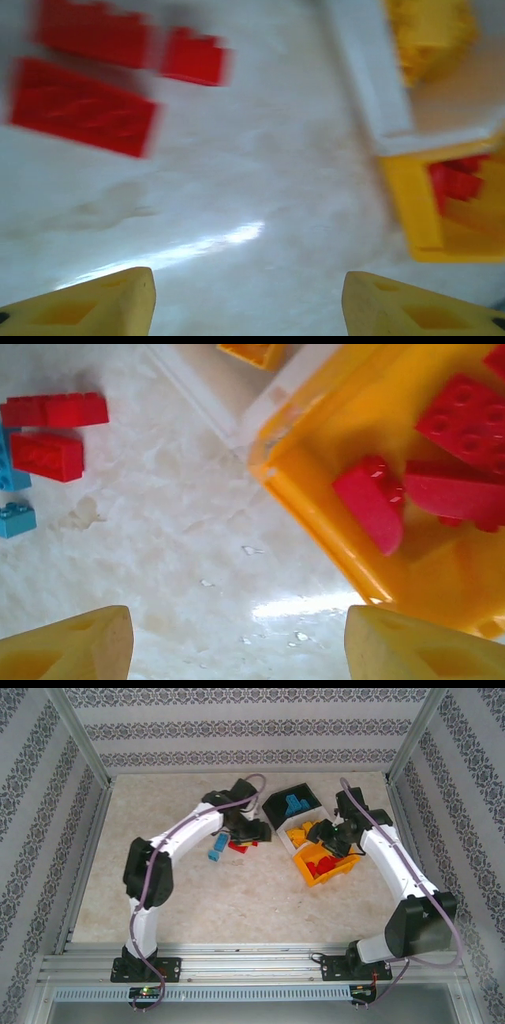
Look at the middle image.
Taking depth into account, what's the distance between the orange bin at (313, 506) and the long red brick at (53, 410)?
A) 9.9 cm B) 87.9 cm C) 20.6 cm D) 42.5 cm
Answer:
C)
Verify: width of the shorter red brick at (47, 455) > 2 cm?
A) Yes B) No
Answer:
A)
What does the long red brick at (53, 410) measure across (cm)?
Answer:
2.6 cm
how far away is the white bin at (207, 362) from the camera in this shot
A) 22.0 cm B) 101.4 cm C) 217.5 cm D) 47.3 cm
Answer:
A)
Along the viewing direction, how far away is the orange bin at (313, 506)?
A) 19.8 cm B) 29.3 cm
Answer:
A)
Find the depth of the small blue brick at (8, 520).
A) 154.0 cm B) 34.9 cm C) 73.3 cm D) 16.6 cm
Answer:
B)
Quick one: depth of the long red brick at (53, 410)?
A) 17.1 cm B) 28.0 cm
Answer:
B)
